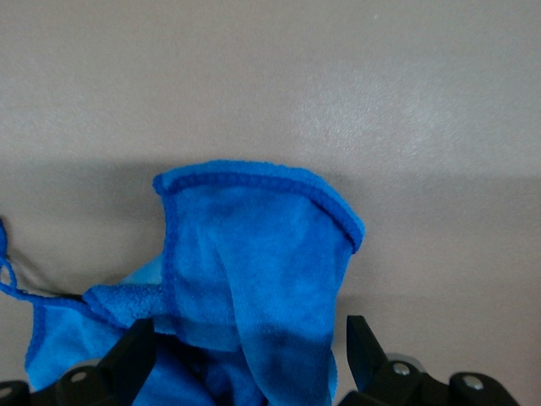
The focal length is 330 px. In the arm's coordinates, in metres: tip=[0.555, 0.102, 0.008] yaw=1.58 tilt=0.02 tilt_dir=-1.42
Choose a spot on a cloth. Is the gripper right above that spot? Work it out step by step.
Cloth: at (237, 293)
Where the gripper would land: (251, 323)
Error right in the picture ≈ -0.002 m
Error up in the picture ≈ 0.028 m
Picture right, in the arm's axes = (cos(yaw), sin(yaw)) = (cos(1.58), sin(1.58)) = (-0.009, 1.000)
Picture up, in the arm's axes = (-sin(yaw), cos(yaw)) = (-1.000, -0.009)
Move = error right × picture right + error up × picture up = -0.002 × (-0.009, 1.000) + 0.028 × (-1.000, -0.009) = (-0.028, -0.002) m
Target = tip + move = (0.555, 0.102) + (-0.028, -0.002) = (0.527, 0.100) m
Length of the move = √((-0.028)² + (-0.002)²) = 0.028 m
Lined up (within 0.02 m)? 0.028 ≥ 0.02, so no
